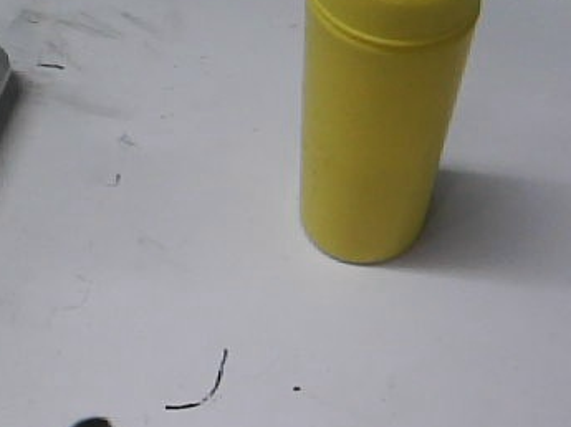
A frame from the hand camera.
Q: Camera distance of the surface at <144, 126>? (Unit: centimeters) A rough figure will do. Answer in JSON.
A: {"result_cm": 44}
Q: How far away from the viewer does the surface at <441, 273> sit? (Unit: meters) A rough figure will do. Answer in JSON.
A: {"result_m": 0.39}
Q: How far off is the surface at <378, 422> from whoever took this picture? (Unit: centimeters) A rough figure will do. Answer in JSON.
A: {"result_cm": 35}
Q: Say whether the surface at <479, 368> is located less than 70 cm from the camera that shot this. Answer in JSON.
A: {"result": true}
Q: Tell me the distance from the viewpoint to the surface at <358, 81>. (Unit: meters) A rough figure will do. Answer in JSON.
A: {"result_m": 0.29}
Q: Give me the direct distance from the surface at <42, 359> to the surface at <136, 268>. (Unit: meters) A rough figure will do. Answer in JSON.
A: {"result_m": 0.06}
